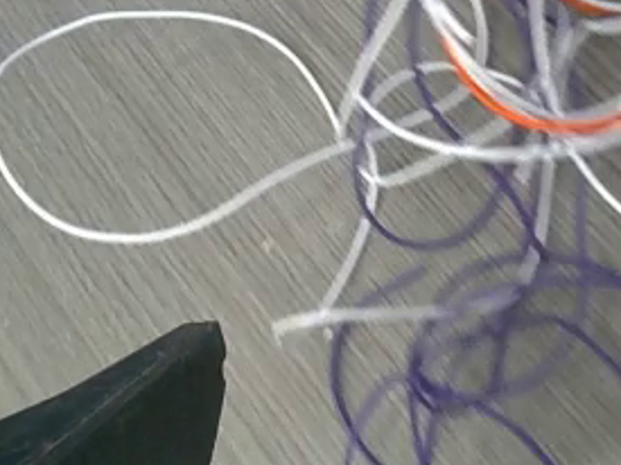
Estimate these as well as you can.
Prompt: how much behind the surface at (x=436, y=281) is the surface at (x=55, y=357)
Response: 5.7 cm

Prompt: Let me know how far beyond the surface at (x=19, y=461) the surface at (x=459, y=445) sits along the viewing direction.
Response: 14.5 cm

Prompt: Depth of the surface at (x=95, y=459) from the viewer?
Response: 10.4 cm

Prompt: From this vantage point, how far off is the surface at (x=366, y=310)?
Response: 25.7 cm

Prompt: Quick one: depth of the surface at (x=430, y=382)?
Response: 24.5 cm

